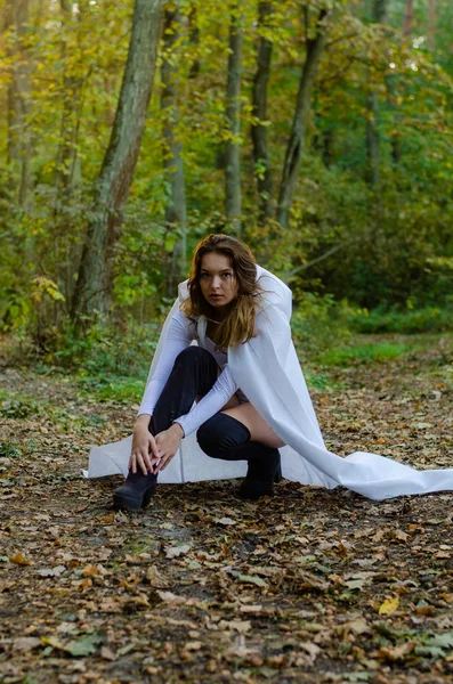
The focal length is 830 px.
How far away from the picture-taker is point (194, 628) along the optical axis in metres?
3.05

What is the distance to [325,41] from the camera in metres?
16.7

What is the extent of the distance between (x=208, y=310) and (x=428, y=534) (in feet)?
5.56

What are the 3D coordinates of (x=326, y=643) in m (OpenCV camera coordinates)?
(0.35, 1.06, 2.92)

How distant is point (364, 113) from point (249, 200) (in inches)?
124

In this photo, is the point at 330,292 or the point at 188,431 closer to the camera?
the point at 188,431

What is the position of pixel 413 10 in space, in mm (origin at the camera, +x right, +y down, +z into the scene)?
(8719, -15445, 38812)

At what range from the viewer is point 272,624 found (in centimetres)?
313

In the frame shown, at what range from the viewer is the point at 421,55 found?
1509 cm

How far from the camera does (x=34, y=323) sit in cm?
1041

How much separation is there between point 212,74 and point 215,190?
2.58m

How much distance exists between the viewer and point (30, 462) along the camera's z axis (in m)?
5.79

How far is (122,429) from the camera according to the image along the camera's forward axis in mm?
7234

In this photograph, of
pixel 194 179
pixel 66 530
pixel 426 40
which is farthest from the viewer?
pixel 426 40

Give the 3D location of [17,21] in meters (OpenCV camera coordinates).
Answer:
(-4.19, -6.45, 16.72)

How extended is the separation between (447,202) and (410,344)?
7107 mm

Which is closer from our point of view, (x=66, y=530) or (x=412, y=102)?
(x=66, y=530)

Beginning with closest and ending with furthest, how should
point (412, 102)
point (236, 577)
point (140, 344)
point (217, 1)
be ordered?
point (236, 577), point (140, 344), point (217, 1), point (412, 102)

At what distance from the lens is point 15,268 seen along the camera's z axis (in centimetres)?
1201

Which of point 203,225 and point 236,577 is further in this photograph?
point 203,225

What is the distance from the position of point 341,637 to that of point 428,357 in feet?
32.8

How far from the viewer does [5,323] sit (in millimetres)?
11625

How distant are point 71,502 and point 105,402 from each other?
3641mm
